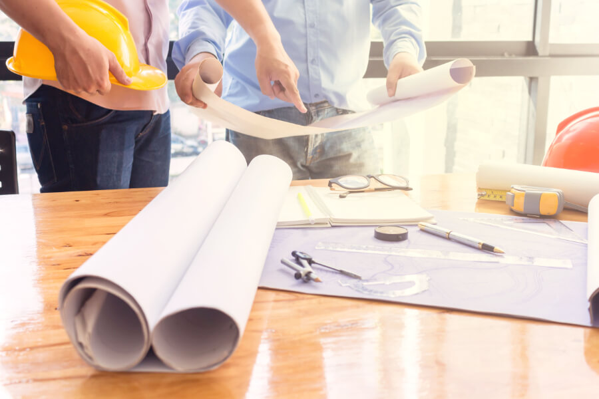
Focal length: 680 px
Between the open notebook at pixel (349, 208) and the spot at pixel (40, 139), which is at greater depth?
The spot at pixel (40, 139)
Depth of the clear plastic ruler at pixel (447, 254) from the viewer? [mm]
828 mm
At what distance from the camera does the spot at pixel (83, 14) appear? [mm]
1134 mm
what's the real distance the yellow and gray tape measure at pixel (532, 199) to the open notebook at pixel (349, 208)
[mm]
267 mm
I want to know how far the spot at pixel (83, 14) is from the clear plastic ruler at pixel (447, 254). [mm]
728 mm
